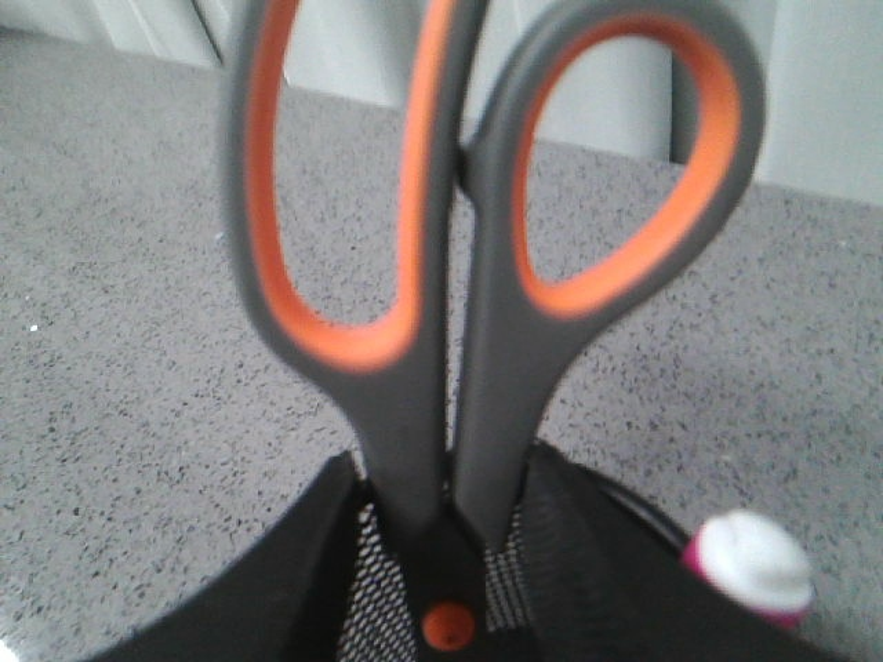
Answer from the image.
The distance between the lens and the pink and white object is 3 in.
